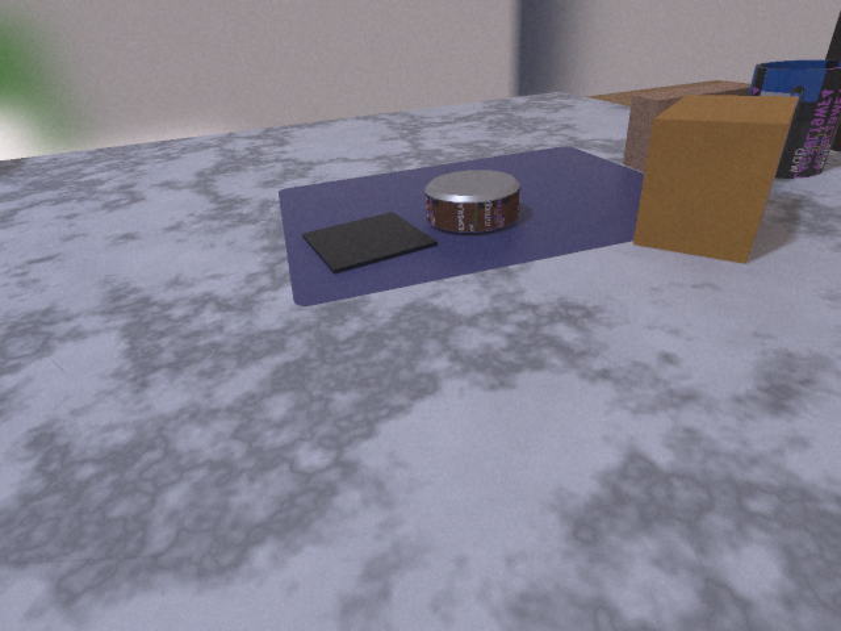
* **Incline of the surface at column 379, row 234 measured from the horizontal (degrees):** 0°
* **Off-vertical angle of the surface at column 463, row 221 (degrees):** 0°
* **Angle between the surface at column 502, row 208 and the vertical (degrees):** 0°
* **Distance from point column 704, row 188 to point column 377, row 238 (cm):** 25 centimetres
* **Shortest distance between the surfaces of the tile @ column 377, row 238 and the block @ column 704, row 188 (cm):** 15 centimetres
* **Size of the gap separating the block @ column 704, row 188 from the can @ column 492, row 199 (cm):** 10 centimetres
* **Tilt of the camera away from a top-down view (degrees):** 59°
